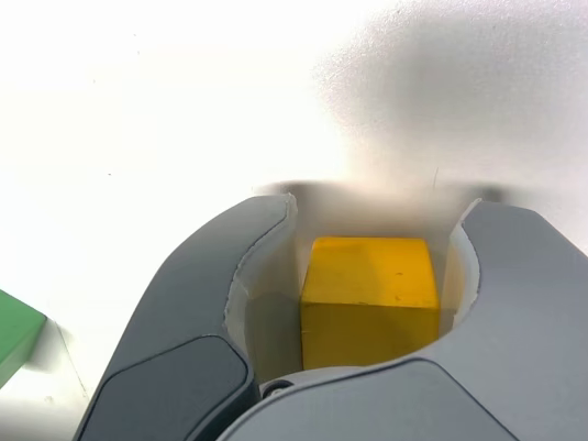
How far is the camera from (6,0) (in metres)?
0.142

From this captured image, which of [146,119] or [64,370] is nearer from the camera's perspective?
[146,119]

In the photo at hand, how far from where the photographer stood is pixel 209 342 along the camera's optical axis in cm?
7.4

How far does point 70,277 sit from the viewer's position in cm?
19.2

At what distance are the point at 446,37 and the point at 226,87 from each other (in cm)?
6.9

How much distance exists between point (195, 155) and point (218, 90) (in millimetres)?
25

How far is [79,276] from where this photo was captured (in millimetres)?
191

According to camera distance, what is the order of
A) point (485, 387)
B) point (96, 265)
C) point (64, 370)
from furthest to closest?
point (64, 370) → point (96, 265) → point (485, 387)

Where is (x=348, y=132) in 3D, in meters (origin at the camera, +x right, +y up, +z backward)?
(0.018, 0.029, -0.144)

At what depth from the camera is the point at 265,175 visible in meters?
0.155

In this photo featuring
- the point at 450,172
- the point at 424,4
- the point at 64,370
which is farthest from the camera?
the point at 64,370

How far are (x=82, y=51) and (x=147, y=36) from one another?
2.4 cm

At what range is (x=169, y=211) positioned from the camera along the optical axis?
0.168 meters

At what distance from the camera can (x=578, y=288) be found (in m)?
0.072

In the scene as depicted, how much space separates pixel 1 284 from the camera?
0.201 m

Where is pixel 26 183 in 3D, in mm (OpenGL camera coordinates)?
(-108, 15, -173)

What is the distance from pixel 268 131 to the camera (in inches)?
5.82

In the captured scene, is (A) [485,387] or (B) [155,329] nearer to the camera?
(A) [485,387]

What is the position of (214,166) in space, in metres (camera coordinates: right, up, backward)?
(-0.029, 0.019, -0.157)

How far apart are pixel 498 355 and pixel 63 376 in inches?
9.17

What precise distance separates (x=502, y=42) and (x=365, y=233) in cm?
7.4

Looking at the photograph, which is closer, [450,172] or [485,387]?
[485,387]

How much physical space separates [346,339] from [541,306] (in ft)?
0.214
